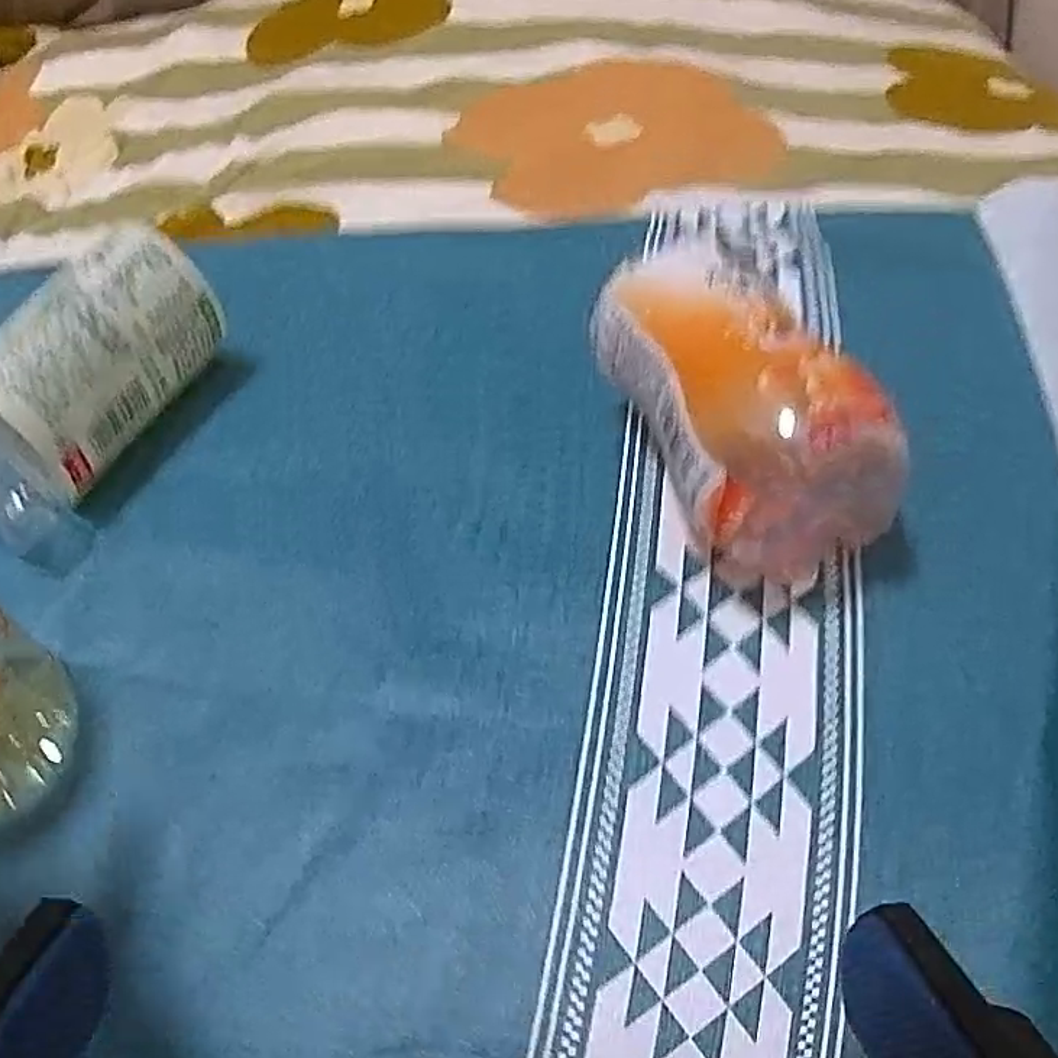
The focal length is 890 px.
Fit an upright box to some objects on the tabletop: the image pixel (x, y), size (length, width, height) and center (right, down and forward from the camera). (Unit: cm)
1. orange plastic bottle: [780, 452]; [8.6, 5.4, 5.8]; [5.6, -2.9, 23.5] cm

